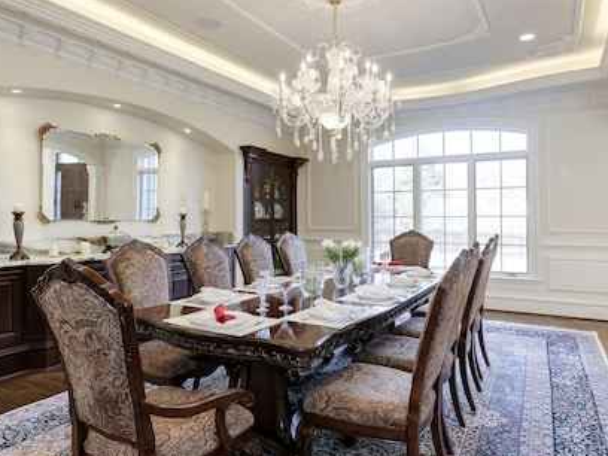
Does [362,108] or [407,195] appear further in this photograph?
[407,195]

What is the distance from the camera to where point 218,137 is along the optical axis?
5.58 m

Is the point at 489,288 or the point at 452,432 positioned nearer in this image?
the point at 452,432

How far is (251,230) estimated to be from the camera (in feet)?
20.3

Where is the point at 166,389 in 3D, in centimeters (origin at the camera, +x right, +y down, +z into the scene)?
(-58, 68, 195)

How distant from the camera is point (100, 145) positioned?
4.61 meters

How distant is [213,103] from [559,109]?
13.8 feet

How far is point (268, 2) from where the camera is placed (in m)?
3.58

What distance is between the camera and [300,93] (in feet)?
11.7

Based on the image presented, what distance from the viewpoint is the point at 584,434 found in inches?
102

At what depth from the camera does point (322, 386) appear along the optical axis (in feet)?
6.75

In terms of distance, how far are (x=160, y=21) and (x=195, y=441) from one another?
353 centimetres

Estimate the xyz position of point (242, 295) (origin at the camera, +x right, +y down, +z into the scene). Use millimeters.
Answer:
(-387, 419, 2869)

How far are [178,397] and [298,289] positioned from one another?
1.28 metres

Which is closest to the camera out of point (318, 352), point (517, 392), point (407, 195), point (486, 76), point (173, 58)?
point (318, 352)

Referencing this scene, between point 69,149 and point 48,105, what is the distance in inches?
17.0

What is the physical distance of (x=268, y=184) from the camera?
6.63 metres

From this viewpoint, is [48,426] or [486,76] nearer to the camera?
[48,426]

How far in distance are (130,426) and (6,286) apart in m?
2.68

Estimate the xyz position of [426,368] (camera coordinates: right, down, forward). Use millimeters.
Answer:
(489, 560, 1853)

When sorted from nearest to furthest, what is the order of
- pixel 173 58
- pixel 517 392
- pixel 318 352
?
pixel 318 352 < pixel 517 392 < pixel 173 58

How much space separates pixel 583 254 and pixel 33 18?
6.08m

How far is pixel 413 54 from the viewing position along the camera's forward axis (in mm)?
4777
